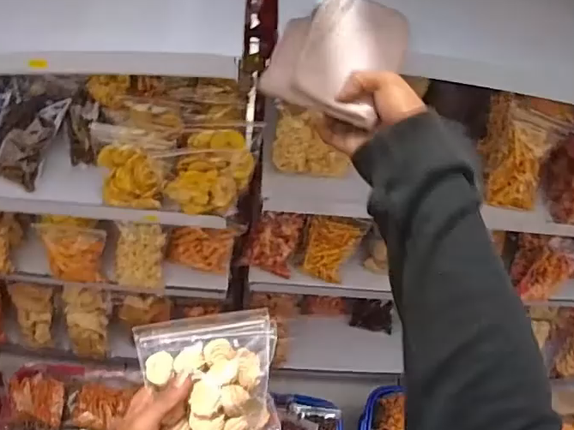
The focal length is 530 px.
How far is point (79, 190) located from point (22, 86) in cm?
21.3

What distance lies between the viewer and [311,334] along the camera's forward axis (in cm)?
144.9

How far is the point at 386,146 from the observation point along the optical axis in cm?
44.1

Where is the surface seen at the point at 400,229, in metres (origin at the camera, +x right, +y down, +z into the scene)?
(0.095, 0.012, 0.436)

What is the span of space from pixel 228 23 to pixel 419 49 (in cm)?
37.1

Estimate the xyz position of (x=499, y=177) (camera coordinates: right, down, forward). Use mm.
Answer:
(357, -63, 830)

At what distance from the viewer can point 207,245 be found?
100.9cm

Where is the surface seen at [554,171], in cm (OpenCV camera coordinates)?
(49.3, -8.1, 87.4)

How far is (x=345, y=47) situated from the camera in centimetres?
51.0

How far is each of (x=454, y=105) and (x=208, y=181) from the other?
1.561 feet

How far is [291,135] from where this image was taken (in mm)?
789

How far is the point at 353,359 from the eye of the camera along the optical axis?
59.47 inches

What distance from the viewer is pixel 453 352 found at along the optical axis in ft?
1.300

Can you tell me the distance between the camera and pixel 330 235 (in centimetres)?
102.2

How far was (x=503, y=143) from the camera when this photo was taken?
0.811 m
